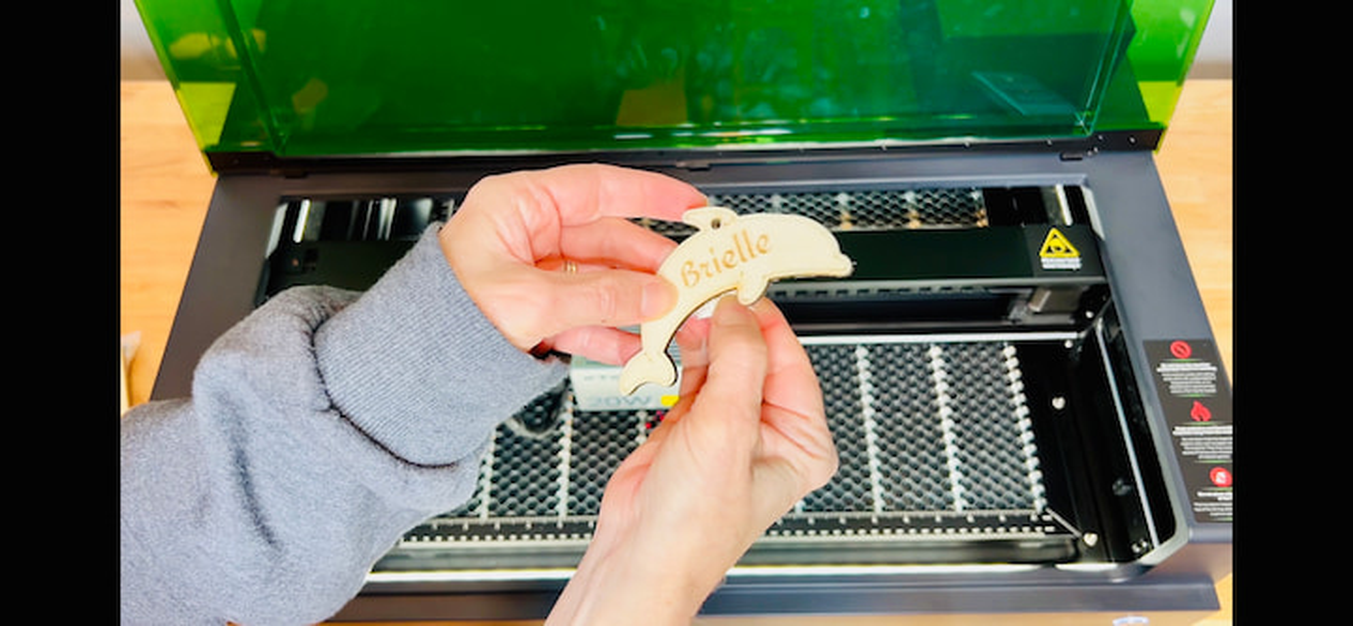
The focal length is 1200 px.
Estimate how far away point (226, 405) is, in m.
0.712
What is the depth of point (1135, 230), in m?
0.895
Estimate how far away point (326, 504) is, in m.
0.731
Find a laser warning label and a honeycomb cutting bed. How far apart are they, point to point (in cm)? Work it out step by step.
Laser warning label: at (1197, 422), depth: about 81.4 cm
Honeycomb cutting bed: at (884, 435), depth: about 88.4 cm
Offset across the image: about 20.2 cm
Depth offset = 88.4 - 81.4 = 7.0 cm
Total distance = sqrt(offset across the image^2 + depth offset^2) = sqrt(20.2^2 + 7.0^2) = 21.4 cm
